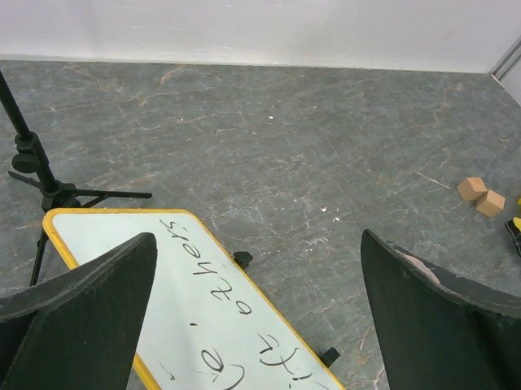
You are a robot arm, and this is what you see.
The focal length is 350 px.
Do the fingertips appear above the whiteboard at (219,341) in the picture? yes
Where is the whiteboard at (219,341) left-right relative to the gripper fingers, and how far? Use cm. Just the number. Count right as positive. -3.5
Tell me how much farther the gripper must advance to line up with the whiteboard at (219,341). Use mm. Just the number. 16
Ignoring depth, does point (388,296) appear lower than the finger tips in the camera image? yes
